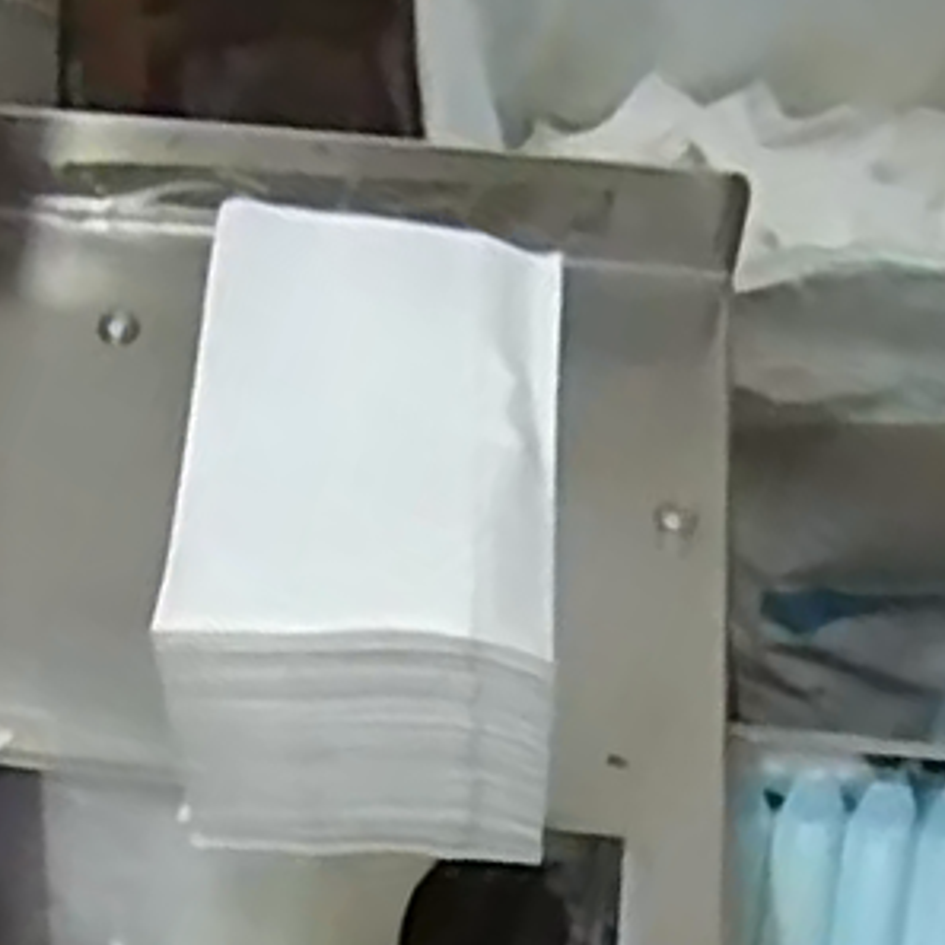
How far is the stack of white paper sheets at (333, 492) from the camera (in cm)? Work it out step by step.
Opposite edges: (358, 213), (332, 856)
Actual size ≈ 12.1 cm
Apparent size = √((358 - 332)² + (856 - 213)²) = 644 px
Focal length ≈ 1830 px
Distance = focal length × actual size / apparent size = 1830 × 12.1 / 644 = 34.4 cm
